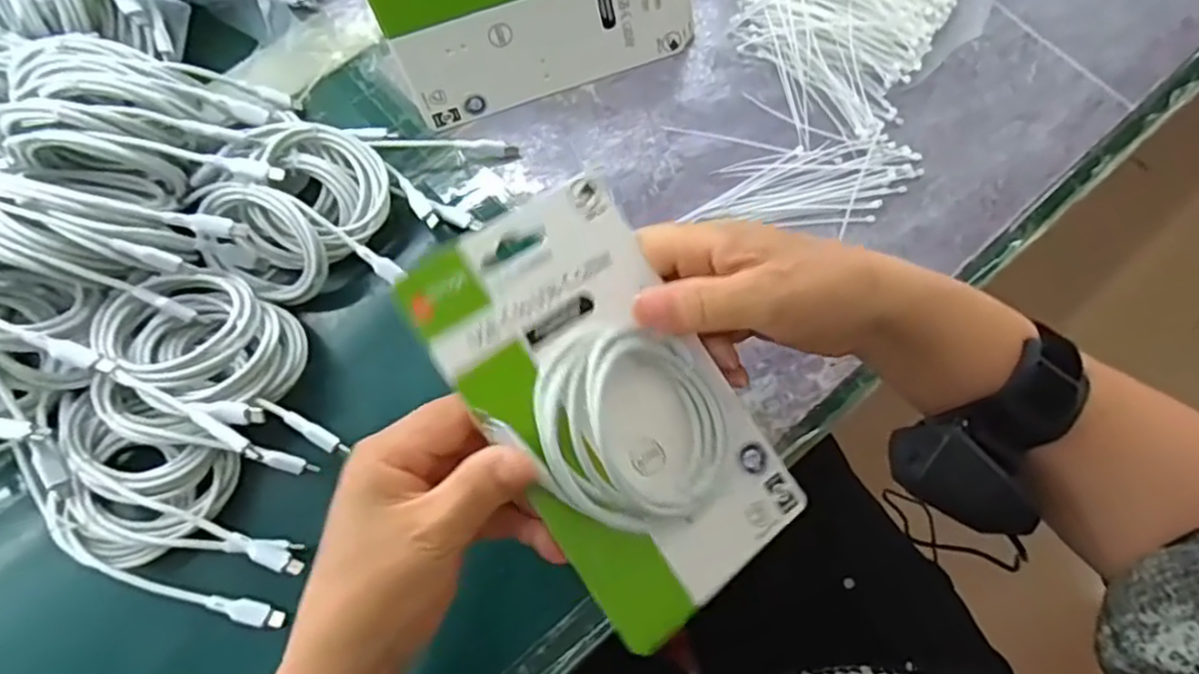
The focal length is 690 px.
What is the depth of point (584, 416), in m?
0.28
